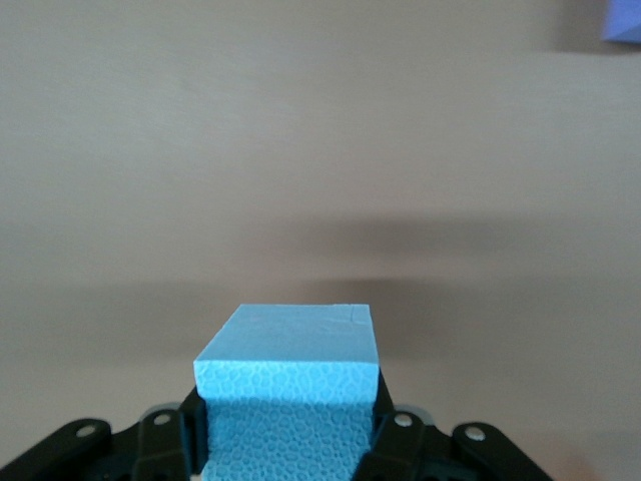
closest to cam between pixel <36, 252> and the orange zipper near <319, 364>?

not in frame

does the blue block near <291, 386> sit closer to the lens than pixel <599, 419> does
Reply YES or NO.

YES

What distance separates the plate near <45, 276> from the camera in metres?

plate not visible

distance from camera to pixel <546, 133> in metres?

0.292

